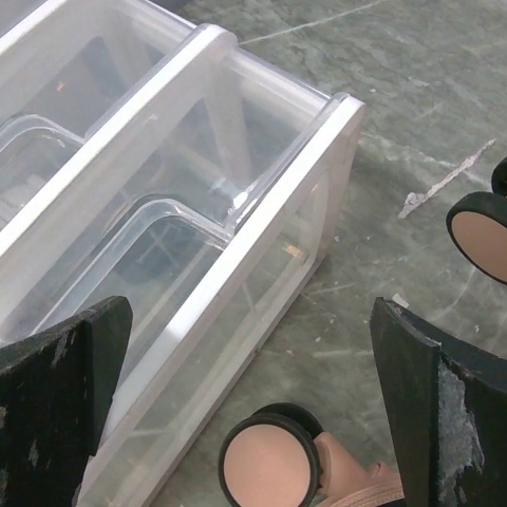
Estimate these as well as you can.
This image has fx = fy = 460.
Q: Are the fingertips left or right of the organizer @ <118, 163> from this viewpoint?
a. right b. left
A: a
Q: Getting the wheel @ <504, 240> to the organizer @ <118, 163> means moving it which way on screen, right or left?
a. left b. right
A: a
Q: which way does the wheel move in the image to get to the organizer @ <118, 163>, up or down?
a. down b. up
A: b
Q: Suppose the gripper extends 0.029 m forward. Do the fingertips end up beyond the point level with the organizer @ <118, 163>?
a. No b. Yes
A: a
